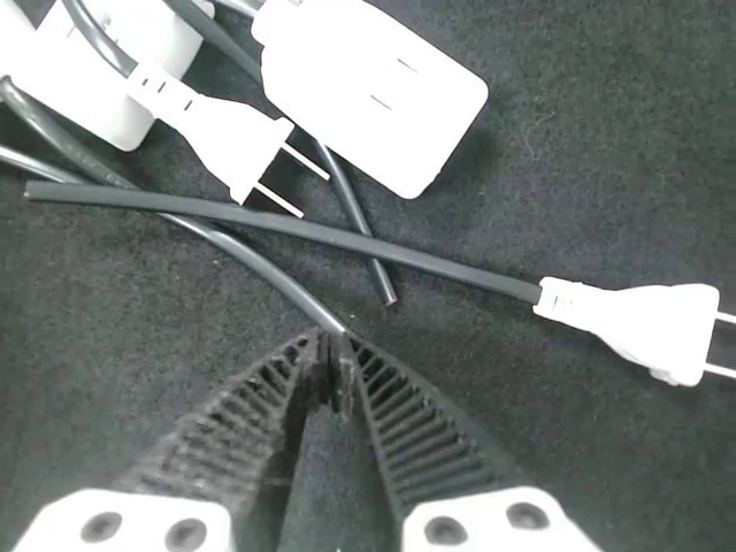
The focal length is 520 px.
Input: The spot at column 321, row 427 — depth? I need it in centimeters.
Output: 13.6cm.
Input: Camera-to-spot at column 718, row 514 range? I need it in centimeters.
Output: 12.9cm.
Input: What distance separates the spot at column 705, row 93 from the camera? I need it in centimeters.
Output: 13.6cm.
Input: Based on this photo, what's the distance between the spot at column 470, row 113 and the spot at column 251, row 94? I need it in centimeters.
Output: 6.1cm.
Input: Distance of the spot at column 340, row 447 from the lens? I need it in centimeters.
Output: 13.6cm.
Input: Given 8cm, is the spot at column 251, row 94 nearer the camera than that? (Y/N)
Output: N.
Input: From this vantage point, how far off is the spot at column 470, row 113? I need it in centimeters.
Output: 12.1cm.
